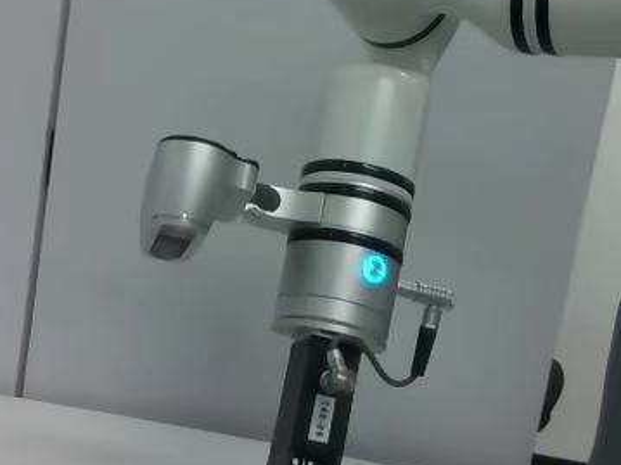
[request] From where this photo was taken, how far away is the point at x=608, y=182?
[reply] 2067 millimeters.
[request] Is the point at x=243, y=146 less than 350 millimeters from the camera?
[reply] No.
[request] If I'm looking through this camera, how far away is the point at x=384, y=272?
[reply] 480 millimeters.
